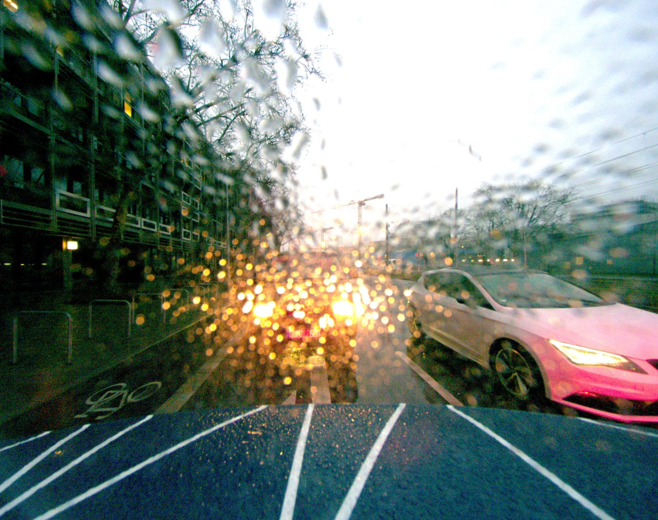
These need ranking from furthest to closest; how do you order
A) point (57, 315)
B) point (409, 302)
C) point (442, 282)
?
point (57, 315), point (409, 302), point (442, 282)

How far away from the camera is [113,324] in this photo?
748cm

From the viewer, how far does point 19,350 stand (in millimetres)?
5048

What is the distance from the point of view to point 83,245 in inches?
775

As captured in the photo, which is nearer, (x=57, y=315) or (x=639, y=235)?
(x=57, y=315)

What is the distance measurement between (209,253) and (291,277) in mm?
37112

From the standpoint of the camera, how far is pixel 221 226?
4510cm

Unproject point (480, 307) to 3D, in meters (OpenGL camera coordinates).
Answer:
(3.05, -0.98, -5.63)

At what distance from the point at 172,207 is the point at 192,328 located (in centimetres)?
2513

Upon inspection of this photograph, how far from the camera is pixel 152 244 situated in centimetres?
2377

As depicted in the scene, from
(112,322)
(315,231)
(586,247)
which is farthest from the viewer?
(315,231)

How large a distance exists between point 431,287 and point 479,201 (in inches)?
2478

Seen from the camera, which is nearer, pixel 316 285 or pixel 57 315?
pixel 316 285

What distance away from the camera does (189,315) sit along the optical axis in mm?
9169

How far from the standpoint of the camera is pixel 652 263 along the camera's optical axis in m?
34.9

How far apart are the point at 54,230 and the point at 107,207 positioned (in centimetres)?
653

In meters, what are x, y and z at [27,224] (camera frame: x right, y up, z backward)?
(-14.92, 1.74, -12.46)

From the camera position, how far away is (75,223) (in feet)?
49.8

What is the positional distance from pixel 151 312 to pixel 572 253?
189 feet

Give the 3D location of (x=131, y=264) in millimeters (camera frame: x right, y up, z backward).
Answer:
(-17032, -425, -22175)

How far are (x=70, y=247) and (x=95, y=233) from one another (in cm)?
156

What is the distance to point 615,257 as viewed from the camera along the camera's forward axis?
39.0 m

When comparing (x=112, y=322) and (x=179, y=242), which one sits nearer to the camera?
(x=112, y=322)
